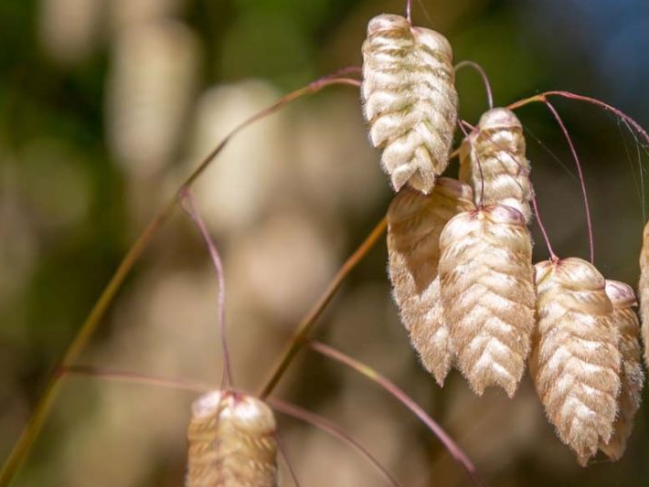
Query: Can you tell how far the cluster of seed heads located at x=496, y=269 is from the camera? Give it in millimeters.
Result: 140 mm
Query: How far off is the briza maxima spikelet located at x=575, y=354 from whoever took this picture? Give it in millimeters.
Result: 143 mm
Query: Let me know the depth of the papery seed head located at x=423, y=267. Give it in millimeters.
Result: 149 mm
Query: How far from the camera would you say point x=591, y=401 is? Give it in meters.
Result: 0.141 m
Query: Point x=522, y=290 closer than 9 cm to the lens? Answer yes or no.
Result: no
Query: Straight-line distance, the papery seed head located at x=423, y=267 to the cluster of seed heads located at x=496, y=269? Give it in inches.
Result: 0.4 in
